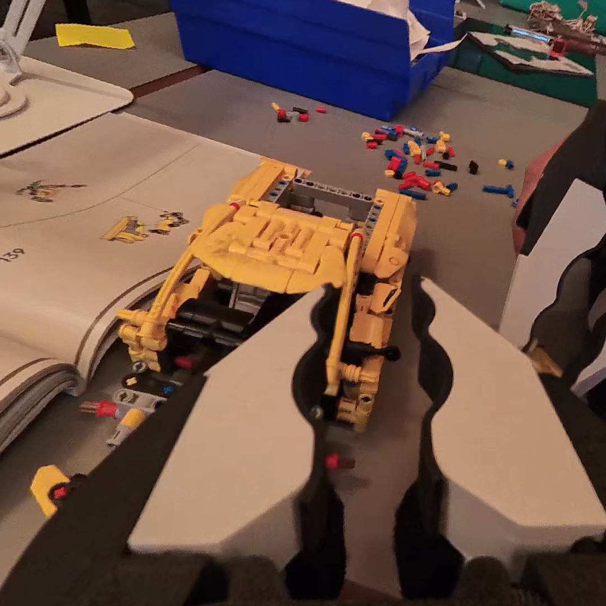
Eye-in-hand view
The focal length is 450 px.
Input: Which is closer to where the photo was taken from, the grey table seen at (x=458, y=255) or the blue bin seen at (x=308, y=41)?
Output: the grey table
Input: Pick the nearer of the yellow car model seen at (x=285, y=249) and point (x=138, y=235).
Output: the yellow car model seen at (x=285, y=249)
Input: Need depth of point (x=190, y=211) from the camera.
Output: approx. 13.8 in
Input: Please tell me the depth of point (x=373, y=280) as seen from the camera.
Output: approx. 9.0 in
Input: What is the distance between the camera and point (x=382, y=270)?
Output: approx. 9.2 in
